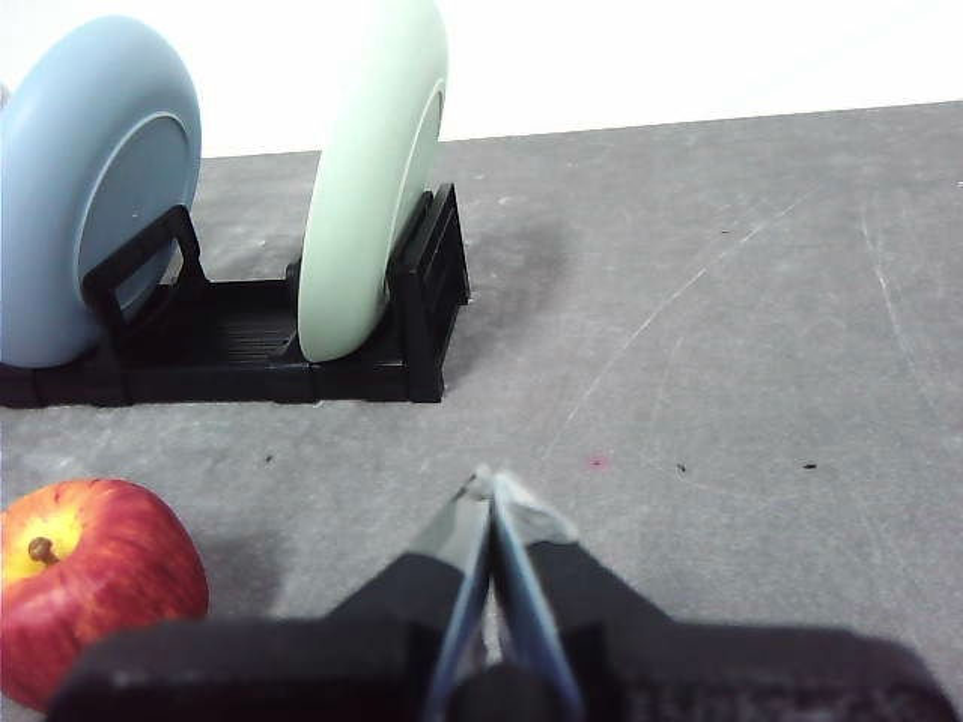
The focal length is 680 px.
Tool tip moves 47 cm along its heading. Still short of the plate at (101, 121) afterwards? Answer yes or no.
No.

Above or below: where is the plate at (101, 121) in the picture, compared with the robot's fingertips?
In the picture, the plate at (101, 121) is above the robot's fingertips.

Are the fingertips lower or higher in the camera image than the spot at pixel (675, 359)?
The fingertips are lower in the camera image.

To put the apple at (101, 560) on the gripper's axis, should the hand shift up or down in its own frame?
It's down in the gripper's frame.

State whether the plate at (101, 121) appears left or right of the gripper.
The answer is left.

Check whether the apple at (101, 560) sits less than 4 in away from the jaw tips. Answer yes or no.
No.

